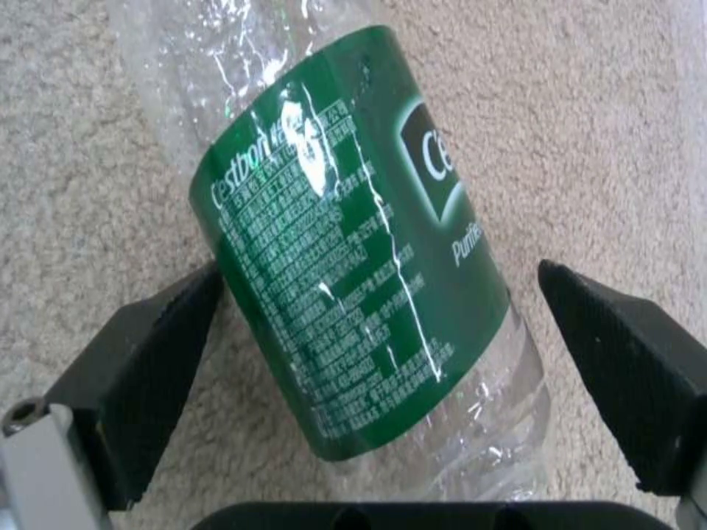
> Tell me the distance between point (378, 182) and point (324, 145). Answer in inches.
0.6
> farther from camera: point (123, 190) than point (378, 182)?
yep
> Report the point-to-point distance between point (4, 394) and point (87, 442). Answer in inches.
2.4
> What is the range offset of point (365, 143) behind point (87, 442)? Answer in inches.
0.9
